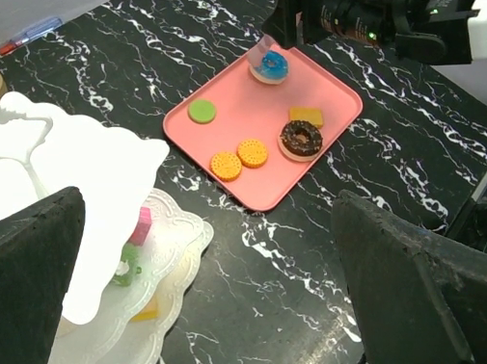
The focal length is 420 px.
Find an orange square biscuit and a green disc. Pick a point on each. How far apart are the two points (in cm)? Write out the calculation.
Orange square biscuit: pixel (304, 114), depth ≈ 70.2 cm
Green disc: pixel (202, 109), depth ≈ 67.9 cm
Gap in the image plane ≈ 17.1 cm
Depth gap = 70.2 - 67.9 = 2.3 cm
Distance = √(gap in the image plane² + depth gap²) = √(17.1² + 2.3²) = 17.3 cm
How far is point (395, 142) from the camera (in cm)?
71.0
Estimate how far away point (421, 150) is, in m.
0.708
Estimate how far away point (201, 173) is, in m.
0.629
